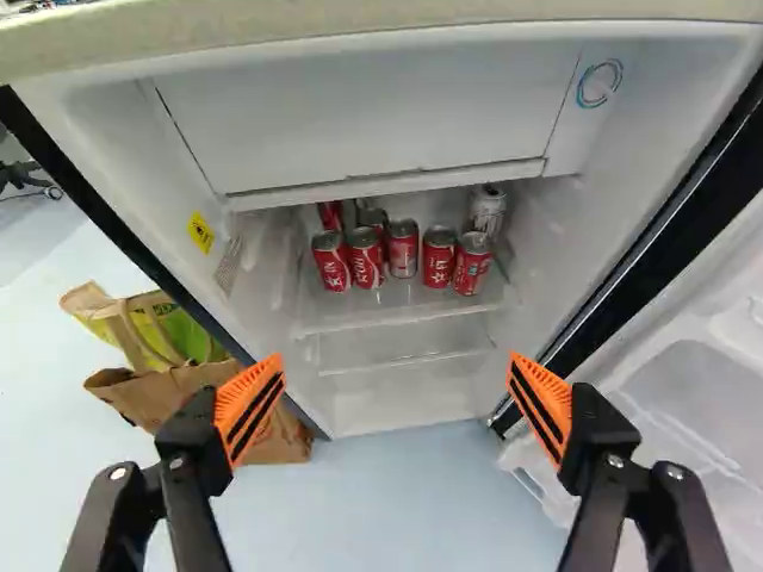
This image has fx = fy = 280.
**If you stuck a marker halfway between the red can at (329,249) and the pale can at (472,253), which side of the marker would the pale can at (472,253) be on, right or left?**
right

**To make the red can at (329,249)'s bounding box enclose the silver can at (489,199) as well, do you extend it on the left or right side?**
right

